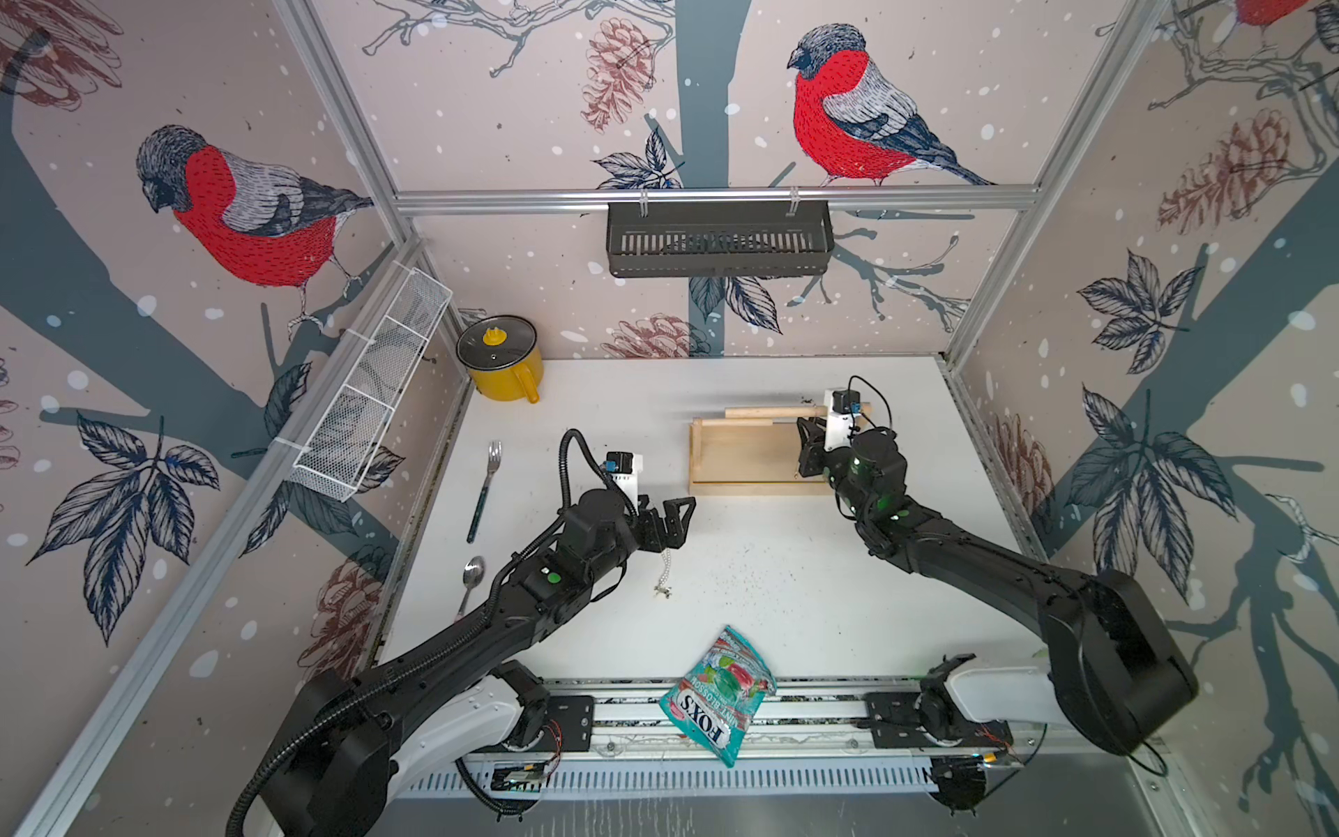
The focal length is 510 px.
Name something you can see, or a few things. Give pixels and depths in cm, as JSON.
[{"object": "green Foxs candy bag", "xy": [715, 704], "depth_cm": 72.7}, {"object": "aluminium base rail", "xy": [629, 718], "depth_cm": 76.6}, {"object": "teal handled fork", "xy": [495, 451], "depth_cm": 105.5}, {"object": "yellow pot with lid", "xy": [503, 356], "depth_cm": 108.1}, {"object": "white wire mesh shelf", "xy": [338, 453], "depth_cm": 80.1}, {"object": "black hanging metal basket", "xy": [675, 238], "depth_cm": 107.7}]
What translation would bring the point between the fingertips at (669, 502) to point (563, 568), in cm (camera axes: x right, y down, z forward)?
-12.8, 4.7, -17.7
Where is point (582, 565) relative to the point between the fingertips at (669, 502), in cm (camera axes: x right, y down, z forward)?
-9.9, 3.6, -20.1
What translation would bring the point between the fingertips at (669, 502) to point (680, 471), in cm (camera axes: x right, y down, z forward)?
1.5, -2.0, 22.6
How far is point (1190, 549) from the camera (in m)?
0.660
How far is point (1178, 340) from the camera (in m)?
0.661
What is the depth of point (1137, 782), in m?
0.708
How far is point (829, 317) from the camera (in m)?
1.193
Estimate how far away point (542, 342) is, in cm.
122.5
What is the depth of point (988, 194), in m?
0.944
